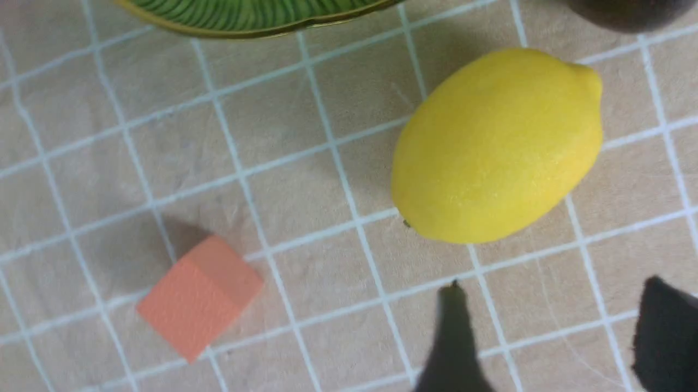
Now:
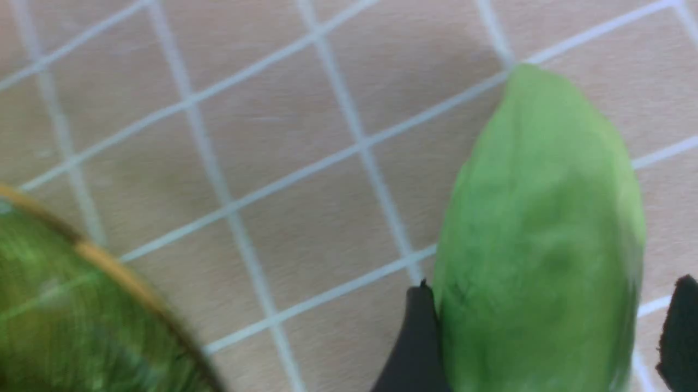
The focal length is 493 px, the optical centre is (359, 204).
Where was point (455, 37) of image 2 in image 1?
out of view
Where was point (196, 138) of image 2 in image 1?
out of view
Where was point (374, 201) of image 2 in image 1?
out of view
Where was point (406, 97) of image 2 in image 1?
out of view
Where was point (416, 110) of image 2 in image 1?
out of view
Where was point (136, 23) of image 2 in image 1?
out of view
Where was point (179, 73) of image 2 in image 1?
out of view
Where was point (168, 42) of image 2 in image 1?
out of view
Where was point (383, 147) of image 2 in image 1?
out of view
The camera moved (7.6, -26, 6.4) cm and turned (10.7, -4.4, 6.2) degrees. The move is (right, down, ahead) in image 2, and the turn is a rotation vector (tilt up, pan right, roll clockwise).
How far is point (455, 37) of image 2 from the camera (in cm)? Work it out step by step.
Match in image 1: out of view, so can't triangulate
Depth by eye ≈ 15.0 cm
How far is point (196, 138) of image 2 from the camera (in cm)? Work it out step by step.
Match in image 1: out of view, so can't triangulate
Depth by eye ≈ 16.6 cm
